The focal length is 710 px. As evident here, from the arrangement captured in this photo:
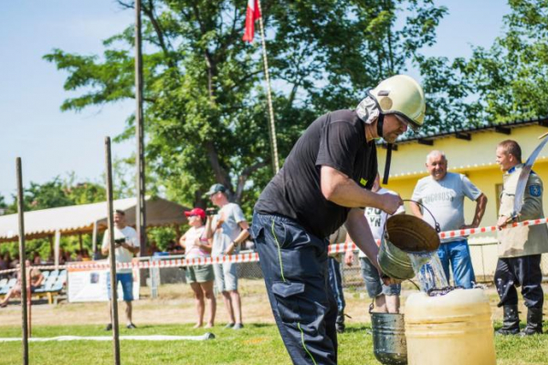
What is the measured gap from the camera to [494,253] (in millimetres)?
18134

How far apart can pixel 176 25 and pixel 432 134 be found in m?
15.0

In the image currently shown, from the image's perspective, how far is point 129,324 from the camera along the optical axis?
494 inches

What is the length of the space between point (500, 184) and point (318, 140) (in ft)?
55.8

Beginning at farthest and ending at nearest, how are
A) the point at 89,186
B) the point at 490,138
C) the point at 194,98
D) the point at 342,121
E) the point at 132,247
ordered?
the point at 89,186, the point at 194,98, the point at 490,138, the point at 132,247, the point at 342,121

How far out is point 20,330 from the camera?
14.0 metres

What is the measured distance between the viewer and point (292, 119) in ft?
97.3

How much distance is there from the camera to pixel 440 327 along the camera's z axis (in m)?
4.06

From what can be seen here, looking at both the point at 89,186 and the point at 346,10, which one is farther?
the point at 89,186

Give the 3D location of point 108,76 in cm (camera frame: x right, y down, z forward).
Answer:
(-732, -470, 3186)

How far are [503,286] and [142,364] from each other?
407 cm

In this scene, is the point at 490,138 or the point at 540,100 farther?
the point at 540,100

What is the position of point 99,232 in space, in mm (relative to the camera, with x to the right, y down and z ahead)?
(-8533, 2432, 35013)

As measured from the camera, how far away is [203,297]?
38.8 feet

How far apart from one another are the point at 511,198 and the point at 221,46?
24037 mm

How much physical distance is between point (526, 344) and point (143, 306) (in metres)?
13.4

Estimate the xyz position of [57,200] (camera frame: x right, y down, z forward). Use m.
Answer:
(-19.96, 1.65, 66.47)

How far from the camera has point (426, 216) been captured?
28.2 ft

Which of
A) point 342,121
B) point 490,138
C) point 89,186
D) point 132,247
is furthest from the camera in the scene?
point 89,186

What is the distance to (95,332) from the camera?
41.8ft

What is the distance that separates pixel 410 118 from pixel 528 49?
102 ft

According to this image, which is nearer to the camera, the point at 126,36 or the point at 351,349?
the point at 351,349

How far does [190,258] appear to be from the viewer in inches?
443
